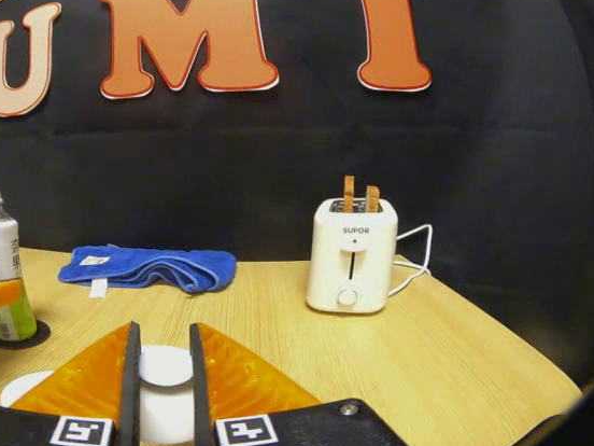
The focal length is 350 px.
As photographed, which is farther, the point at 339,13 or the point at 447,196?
the point at 447,196

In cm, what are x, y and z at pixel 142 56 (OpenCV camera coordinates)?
(-28.3, -37.4, 55.4)

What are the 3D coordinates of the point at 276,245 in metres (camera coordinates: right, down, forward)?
(-0.040, 0.049, 0.688)

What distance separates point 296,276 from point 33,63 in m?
0.78

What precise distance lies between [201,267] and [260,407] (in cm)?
48.9

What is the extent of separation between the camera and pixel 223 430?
7.6 cm

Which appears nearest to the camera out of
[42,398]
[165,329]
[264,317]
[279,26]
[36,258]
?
[42,398]

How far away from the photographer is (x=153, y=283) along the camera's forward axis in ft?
1.90

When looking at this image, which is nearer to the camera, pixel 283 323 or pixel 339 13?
pixel 283 323

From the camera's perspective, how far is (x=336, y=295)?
47.2 centimetres

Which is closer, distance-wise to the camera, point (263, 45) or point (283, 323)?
point (283, 323)

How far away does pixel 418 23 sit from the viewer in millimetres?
534

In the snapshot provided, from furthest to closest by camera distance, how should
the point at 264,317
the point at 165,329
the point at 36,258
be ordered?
the point at 36,258 > the point at 264,317 > the point at 165,329

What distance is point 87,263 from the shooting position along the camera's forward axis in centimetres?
58.9

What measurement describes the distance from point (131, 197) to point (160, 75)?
0.29 m

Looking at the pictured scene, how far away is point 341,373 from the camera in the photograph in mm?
347

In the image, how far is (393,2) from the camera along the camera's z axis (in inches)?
20.57

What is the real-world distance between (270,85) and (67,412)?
61.3 centimetres

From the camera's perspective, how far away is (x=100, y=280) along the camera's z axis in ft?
1.80

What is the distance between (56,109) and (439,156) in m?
0.81

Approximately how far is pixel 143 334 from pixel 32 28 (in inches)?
31.41

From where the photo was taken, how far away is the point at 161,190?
0.64 metres

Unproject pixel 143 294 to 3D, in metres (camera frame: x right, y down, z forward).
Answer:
(-0.248, 0.145, 0.533)
